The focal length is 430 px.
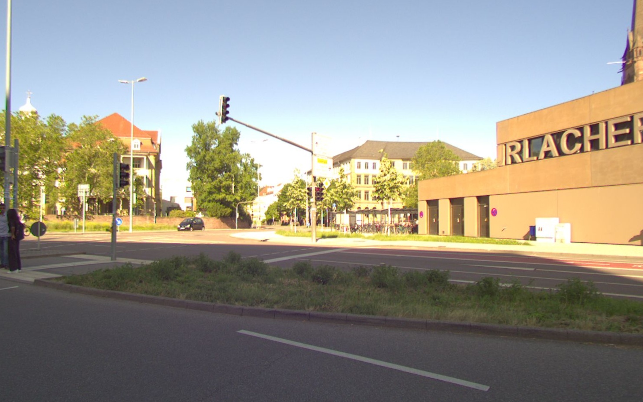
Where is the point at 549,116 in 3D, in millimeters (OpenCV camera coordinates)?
(12837, -4658, 26107)

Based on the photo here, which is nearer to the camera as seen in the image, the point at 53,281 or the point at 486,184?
the point at 53,281

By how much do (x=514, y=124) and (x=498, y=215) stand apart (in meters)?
5.70

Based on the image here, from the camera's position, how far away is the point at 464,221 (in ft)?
110

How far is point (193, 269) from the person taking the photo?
10500 mm

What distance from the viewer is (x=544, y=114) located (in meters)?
26.3

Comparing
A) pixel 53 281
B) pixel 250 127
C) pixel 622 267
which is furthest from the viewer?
pixel 250 127

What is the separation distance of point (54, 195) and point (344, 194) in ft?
173

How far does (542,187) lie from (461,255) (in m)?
13.3

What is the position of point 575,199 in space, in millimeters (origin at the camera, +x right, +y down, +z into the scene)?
(13387, -71, 24492)

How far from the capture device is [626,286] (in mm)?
9585

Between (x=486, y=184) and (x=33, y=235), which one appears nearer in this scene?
(x=33, y=235)

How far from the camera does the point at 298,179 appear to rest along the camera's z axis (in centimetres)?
4044

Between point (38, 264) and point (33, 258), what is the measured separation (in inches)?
85.8

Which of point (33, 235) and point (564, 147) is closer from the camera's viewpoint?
point (33, 235)

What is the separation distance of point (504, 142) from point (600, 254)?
13278 mm

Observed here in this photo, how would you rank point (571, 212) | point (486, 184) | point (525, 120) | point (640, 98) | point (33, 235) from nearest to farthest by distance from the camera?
1. point (33, 235)
2. point (640, 98)
3. point (571, 212)
4. point (525, 120)
5. point (486, 184)

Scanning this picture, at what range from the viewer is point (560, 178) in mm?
25376

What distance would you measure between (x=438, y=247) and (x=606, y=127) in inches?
427

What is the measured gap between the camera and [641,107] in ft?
70.7

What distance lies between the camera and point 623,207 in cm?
2216

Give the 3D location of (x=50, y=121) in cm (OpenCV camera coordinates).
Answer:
(-4617, -1319, 6948)

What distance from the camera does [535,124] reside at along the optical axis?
27.0m
